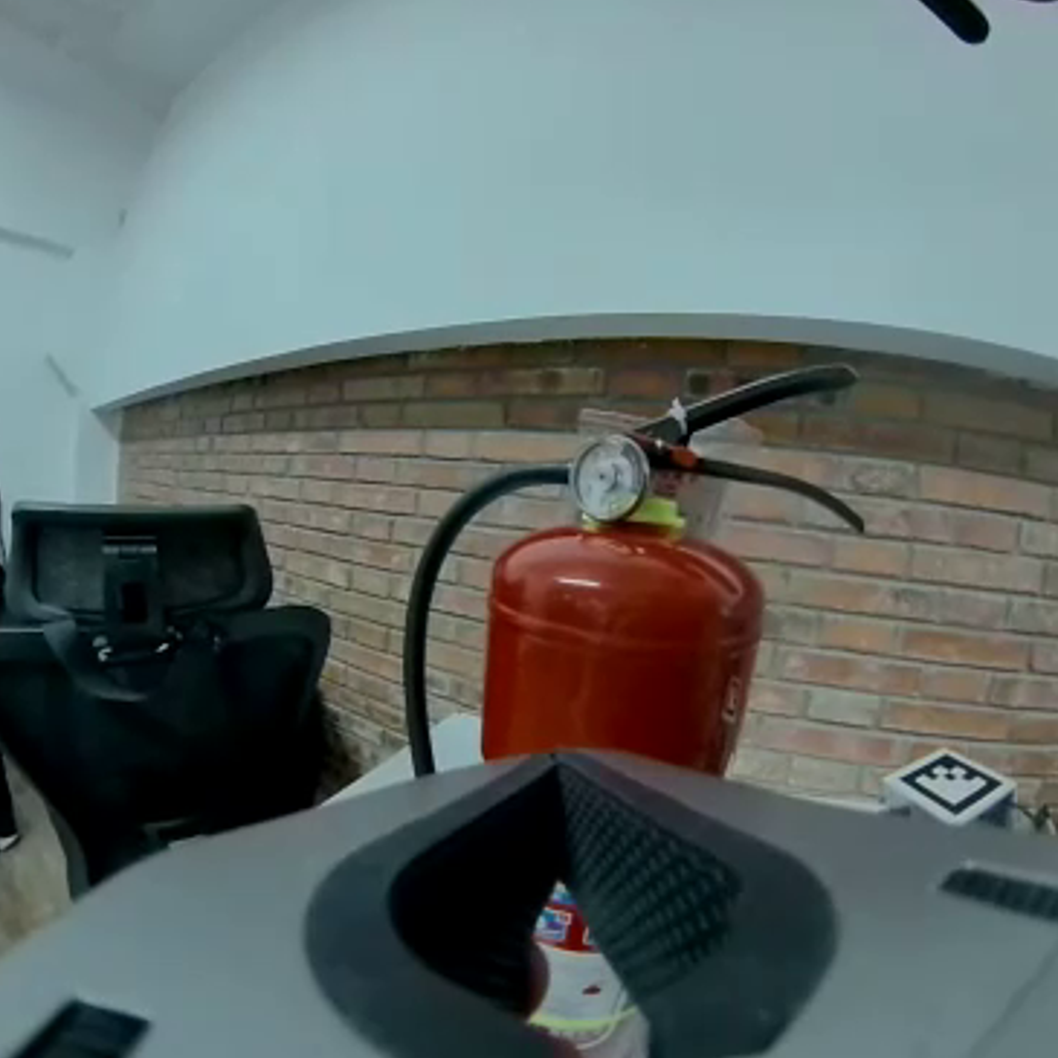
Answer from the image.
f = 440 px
<question>How wide does the round gauge @ (607, 479) measure, in inches?</question>
<answer>1.3</answer>
<question>Which of these two is further from the camera: the round gauge @ (607, 479), the thin black hose @ (517, 479)?</question>
<answer>thin black hose</answer>
<question>Please give distance of the round gauge @ (607, 479) from the thin black hose @ (517, 479). (in inches)</question>
<answer>2.7</answer>
